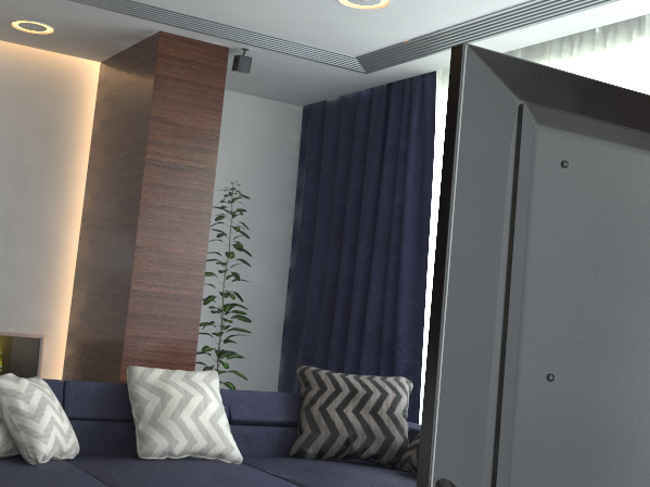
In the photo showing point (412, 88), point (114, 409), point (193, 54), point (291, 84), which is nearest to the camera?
point (114, 409)

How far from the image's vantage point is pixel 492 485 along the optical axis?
940 millimetres

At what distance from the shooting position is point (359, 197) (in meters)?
6.48

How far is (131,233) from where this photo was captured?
5.45 m

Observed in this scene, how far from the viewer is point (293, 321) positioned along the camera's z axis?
6973mm

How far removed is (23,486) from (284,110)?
4.30 metres

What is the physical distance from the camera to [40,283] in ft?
20.5

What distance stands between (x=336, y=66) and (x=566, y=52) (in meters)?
1.45

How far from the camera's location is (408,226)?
5.95 m

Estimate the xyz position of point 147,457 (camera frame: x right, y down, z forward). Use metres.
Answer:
(-0.76, 0.91, 4.07)

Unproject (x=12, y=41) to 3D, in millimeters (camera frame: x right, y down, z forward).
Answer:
(-2011, -1299, 6005)

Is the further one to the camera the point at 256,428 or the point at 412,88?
the point at 412,88

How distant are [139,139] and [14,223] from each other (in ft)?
4.04

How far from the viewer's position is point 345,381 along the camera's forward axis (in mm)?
4818

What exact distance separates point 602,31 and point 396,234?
5.90 feet

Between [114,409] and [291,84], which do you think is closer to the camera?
[114,409]

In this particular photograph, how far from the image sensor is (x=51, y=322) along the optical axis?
6288 millimetres

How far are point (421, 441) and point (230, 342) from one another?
532cm

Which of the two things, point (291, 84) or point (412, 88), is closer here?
point (412, 88)

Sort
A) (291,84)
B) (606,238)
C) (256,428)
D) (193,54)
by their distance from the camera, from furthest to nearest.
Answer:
(291,84)
(193,54)
(256,428)
(606,238)

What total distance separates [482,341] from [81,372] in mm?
5254

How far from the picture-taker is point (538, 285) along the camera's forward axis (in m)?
0.96

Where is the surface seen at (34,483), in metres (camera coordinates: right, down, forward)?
(-1.03, 0.85, 3.39)
